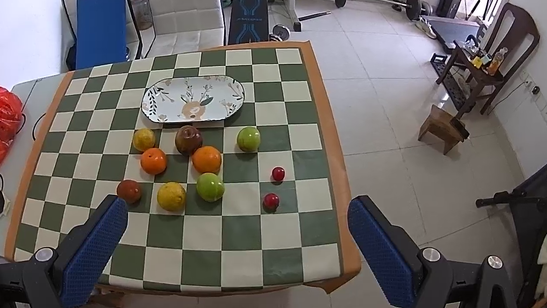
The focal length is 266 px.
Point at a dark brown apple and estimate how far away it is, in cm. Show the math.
Position in the image: (189, 139)
Endpoints: (176, 148), (199, 130)
Span in the image = sqrt((199 - 176)^2 + (148 - 130)^2) = 29 px
Actual span: about 6.6 cm
Distance from the camera = focal length * actual span / span in the image = 266 * 6.6 / 29 = 60.5 cm
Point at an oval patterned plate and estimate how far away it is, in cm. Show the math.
Position in the image: (192, 100)
Endpoints: (141, 103), (245, 98)
Span in the image = sqrt((245 - 141)^2 + (103 - 98)^2) = 104 px
Actual span: about 28.7 cm
Distance from the camera = focal length * actual span / span in the image = 266 * 28.7 / 104 = 73.4 cm
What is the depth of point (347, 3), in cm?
245.3
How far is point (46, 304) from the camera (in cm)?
4.8
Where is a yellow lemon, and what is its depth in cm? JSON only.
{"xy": [171, 196], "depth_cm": 51.2}
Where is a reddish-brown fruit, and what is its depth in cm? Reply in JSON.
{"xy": [128, 190], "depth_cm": 52.8}
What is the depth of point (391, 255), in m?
0.08
